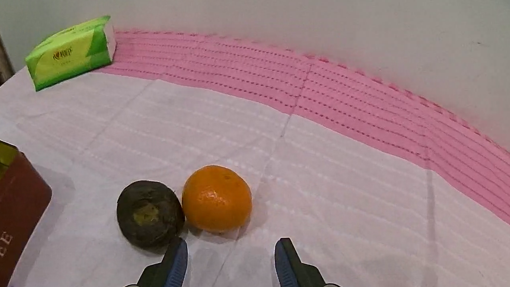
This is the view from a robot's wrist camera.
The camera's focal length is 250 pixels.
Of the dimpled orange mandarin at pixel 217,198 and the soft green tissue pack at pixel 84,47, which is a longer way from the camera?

The soft green tissue pack

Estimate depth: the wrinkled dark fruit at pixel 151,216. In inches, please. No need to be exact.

Approx. 5 in

